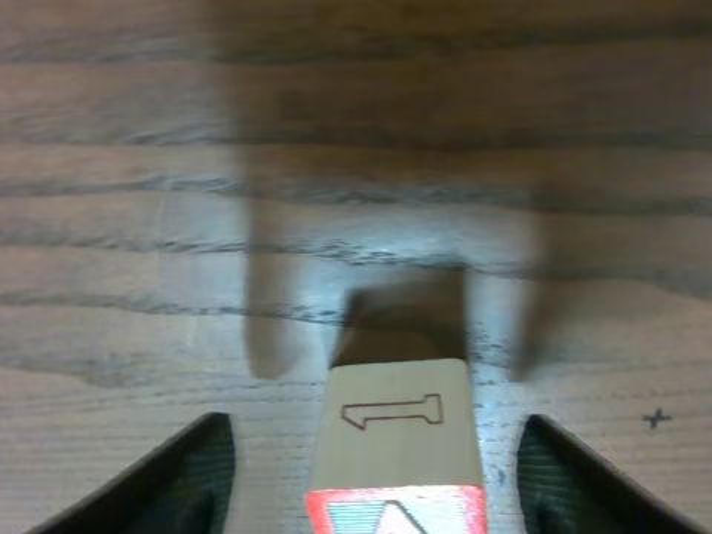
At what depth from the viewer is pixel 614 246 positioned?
8.5 centimetres

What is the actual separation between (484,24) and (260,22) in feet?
0.109

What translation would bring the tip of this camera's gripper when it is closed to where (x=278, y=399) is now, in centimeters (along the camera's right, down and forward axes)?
(-2.0, -0.3, 1.6)

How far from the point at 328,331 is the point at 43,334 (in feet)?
0.209

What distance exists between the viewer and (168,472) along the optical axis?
6.9 cm

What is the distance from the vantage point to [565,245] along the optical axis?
0.086m

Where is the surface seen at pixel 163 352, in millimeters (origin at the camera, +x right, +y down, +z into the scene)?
(-42, 19, 107)

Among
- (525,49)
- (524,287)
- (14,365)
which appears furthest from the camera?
(14,365)

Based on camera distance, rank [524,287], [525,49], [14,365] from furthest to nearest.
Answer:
[14,365], [524,287], [525,49]

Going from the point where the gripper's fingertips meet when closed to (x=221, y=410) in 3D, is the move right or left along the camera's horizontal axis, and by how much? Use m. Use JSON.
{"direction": "left", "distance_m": 0.034}

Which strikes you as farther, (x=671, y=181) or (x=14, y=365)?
(x=14, y=365)

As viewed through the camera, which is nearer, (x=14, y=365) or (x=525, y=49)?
(x=525, y=49)

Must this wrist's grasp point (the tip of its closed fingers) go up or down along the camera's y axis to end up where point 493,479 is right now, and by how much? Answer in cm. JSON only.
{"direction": "down", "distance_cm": 2.0}

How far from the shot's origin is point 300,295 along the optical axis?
96mm

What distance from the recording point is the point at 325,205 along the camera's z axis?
0.086 m

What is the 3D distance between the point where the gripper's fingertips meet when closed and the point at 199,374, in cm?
4.1

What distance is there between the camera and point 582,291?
90mm

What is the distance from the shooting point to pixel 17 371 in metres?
0.114

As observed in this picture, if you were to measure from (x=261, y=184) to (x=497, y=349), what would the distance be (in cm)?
5.7

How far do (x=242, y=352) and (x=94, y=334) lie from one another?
3.3cm

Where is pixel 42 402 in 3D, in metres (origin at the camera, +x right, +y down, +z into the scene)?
(-0.076, 0.033, 0.119)

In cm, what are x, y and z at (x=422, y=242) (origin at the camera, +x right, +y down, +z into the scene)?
(1.2, -0.4, 8.8)

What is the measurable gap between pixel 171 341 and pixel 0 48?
0.060m

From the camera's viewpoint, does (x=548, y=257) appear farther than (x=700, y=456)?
No

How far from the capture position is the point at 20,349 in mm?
110

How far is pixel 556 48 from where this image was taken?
70 mm
